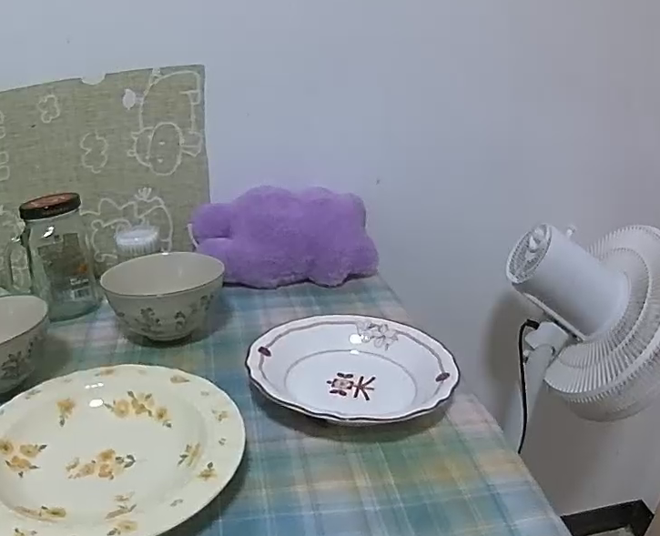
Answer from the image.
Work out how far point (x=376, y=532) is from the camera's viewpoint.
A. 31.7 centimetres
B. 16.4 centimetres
A
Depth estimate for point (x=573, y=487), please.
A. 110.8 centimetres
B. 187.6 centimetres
A
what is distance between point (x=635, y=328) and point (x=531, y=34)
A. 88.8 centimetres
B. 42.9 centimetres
B
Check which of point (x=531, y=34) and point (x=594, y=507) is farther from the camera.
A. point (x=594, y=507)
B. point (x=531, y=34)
A
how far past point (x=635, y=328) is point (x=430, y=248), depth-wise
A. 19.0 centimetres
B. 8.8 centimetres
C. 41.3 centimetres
A
